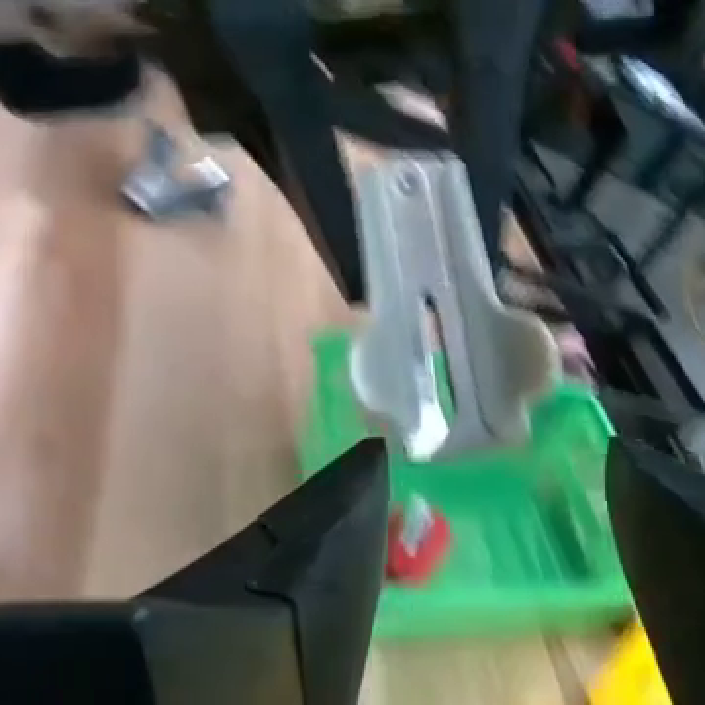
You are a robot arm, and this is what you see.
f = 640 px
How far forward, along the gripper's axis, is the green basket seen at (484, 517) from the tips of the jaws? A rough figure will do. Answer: 16 centimeters
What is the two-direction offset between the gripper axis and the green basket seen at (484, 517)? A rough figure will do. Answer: 1 centimeter to the right, 12 centimeters down
